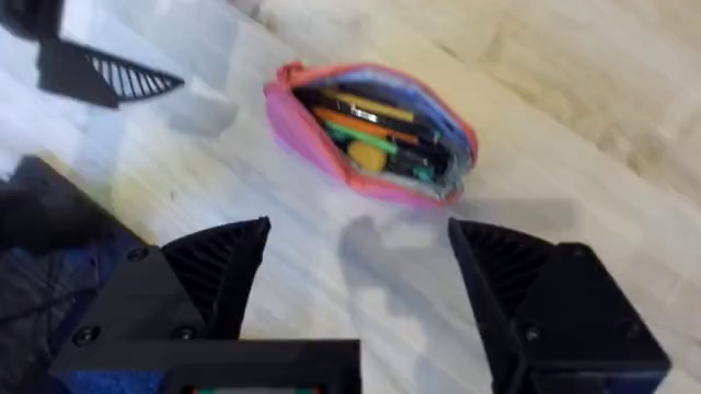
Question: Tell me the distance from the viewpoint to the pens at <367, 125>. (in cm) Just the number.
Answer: 40.3

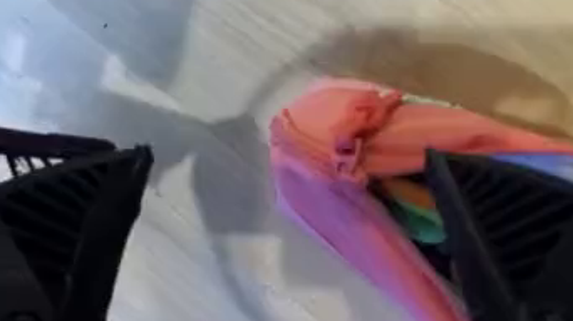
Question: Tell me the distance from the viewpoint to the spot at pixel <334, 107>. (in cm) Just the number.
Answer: 26.7

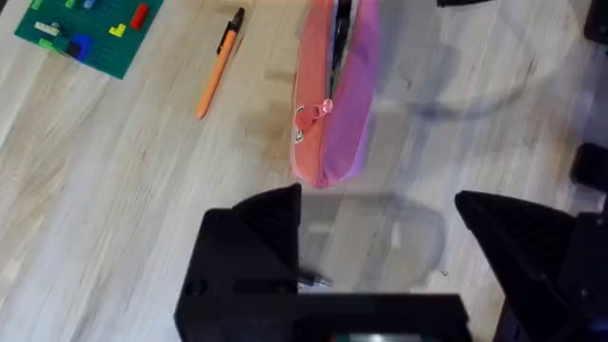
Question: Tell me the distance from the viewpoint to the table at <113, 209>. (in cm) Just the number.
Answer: 40.2

